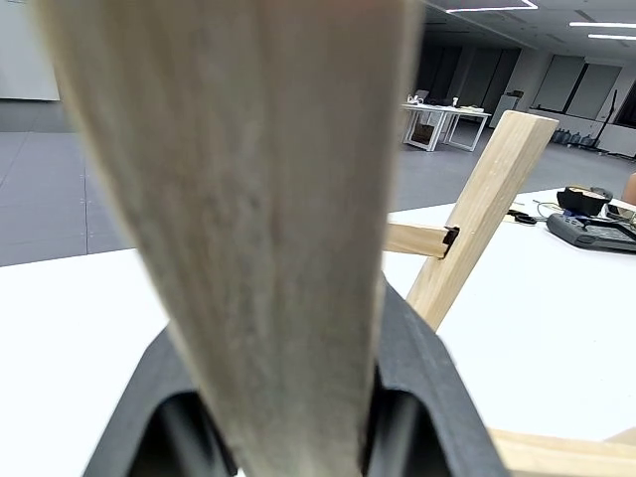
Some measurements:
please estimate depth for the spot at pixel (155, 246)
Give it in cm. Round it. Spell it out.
Four centimetres
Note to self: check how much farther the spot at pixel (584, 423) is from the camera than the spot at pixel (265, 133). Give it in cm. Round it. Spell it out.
Twenty-three centimetres
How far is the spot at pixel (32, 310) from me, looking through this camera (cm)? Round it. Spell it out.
Twenty-eight centimetres
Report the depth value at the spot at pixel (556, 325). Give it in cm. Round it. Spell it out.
Thirty-eight centimetres
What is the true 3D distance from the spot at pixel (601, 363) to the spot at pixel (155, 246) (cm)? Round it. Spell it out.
Forty-seven centimetres
